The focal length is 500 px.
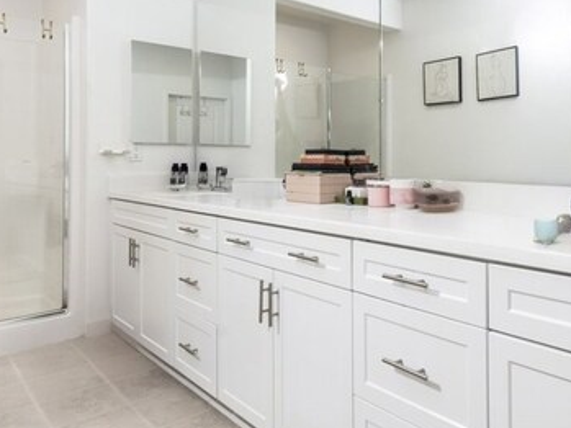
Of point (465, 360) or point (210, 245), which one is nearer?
point (465, 360)

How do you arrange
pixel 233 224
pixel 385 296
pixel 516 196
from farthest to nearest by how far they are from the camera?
pixel 233 224
pixel 516 196
pixel 385 296

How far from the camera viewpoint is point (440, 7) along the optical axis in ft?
6.15

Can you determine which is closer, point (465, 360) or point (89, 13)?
point (465, 360)

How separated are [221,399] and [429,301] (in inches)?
46.4

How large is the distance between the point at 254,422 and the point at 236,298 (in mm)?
442

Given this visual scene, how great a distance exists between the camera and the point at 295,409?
1.66 meters

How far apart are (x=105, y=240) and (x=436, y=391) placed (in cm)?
258

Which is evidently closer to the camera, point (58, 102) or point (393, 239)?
point (393, 239)

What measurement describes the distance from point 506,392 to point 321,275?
0.64 meters

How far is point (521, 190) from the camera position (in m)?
1.63

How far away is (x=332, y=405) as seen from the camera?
1.50 meters

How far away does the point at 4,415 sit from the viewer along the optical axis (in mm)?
2327

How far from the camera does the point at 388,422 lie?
1.32m

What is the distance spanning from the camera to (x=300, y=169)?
2.30 metres

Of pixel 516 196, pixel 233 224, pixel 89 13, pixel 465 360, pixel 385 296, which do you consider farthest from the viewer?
pixel 89 13

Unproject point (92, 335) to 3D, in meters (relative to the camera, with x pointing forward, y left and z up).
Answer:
(3.30, 1.13, -0.73)

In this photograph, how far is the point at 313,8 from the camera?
98.4 inches

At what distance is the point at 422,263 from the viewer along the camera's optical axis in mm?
1195

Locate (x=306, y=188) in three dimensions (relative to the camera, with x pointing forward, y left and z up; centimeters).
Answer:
(219, -10, 11)

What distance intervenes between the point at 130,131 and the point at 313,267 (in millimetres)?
2176

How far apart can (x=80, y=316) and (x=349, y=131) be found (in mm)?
2042

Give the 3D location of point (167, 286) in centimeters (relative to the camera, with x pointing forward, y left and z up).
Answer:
(250, 53, -34)
